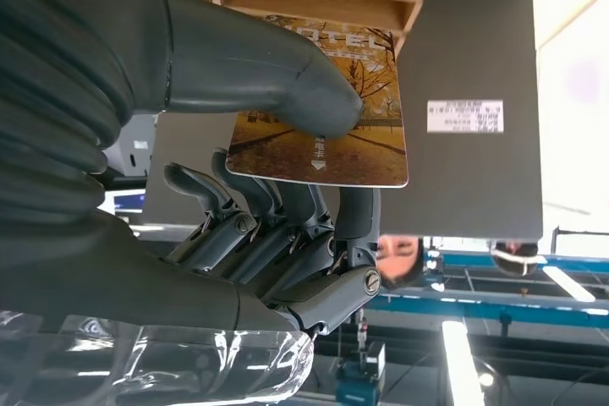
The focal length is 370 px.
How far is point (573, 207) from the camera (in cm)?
45.5
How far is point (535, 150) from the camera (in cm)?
30.4
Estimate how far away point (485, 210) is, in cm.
30.1
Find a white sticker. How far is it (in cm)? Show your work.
Pixel: (456, 116)
Edges: (427, 116), (502, 116)
Size in pixels = 502 - 427 = 75 px
Real size ≈ 6.4 cm
Depth = focal length * real size / size in pixels = 370 * 6.4 / 75 = 31.6 cm
